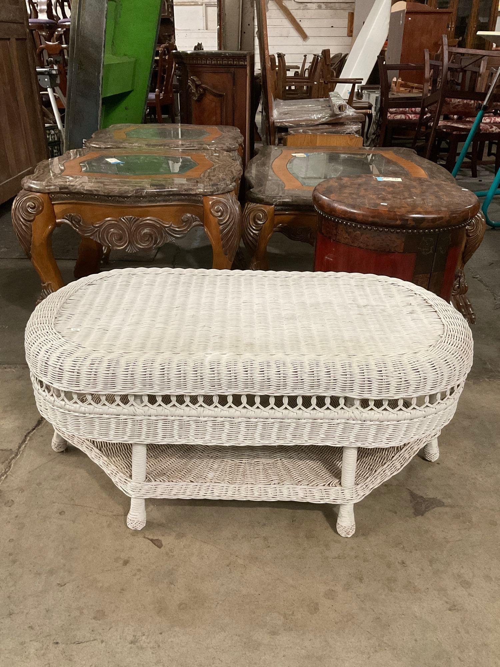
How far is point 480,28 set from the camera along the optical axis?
8688 millimetres

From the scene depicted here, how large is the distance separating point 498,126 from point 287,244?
254 centimetres

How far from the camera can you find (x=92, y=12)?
116 inches

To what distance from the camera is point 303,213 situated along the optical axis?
6.88ft

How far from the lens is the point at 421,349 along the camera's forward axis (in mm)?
1156

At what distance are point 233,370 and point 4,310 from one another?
1755 millimetres

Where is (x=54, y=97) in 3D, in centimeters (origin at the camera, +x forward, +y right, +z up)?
(420, -156, 188)

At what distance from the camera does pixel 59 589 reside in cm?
117

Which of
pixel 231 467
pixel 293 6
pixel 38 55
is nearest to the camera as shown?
pixel 231 467

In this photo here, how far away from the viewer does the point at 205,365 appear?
108 cm

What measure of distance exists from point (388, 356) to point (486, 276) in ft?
6.78

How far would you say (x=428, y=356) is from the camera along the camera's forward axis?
3.73 ft

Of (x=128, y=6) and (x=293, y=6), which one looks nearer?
(x=128, y=6)

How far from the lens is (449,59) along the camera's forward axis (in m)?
4.41

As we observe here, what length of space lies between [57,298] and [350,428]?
31.1 inches

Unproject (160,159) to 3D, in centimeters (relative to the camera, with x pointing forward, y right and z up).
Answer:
(230, -39, 76)

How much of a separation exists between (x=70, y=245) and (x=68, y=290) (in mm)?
1952

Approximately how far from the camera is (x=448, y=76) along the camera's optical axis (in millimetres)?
4844

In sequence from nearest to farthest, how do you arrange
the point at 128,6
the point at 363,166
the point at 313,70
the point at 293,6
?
the point at 363,166
the point at 128,6
the point at 313,70
the point at 293,6

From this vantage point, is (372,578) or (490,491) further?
(490,491)

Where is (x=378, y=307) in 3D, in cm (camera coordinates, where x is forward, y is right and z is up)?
(134, 33, 7)

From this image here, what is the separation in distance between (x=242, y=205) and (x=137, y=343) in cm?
243
